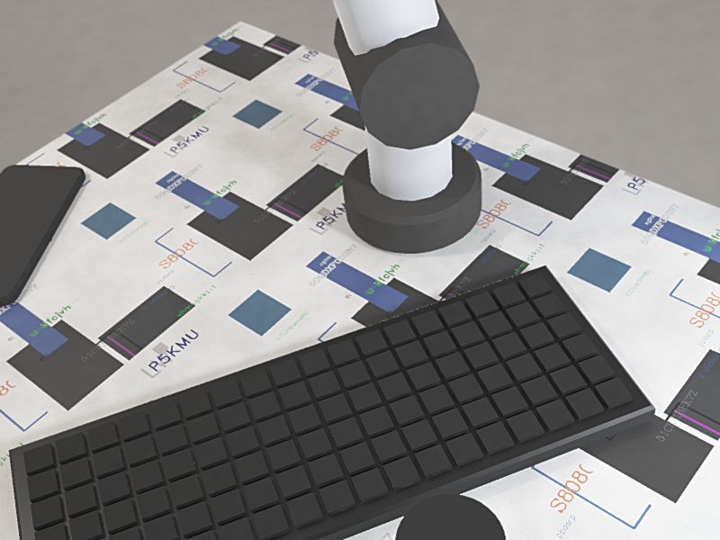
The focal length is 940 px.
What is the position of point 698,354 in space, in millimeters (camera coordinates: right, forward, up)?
(209, 579, -52)

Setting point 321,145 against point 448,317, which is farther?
point 321,145

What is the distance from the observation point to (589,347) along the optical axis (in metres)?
0.569

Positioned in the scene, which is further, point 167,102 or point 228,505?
point 167,102

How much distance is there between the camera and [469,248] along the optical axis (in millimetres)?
663

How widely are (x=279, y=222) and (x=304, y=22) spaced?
2.170 m

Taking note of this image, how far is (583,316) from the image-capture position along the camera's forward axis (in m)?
0.591

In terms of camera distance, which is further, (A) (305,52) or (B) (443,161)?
(A) (305,52)

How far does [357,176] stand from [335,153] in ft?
0.279

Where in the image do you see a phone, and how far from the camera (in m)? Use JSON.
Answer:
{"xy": [31, 219], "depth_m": 0.718}

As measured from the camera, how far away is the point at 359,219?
0.660 meters

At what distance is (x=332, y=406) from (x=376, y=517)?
0.249 ft

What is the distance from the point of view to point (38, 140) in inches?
96.61

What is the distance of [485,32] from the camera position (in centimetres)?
262.4

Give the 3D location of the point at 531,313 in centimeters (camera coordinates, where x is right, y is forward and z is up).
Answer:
(10.8, 59.2, -2.7)

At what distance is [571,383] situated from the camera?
1.808 ft

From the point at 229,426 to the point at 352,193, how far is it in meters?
0.197

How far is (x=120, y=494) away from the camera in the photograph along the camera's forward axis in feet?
1.725

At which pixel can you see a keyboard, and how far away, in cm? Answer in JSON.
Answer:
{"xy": [340, 427], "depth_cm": 54.4}
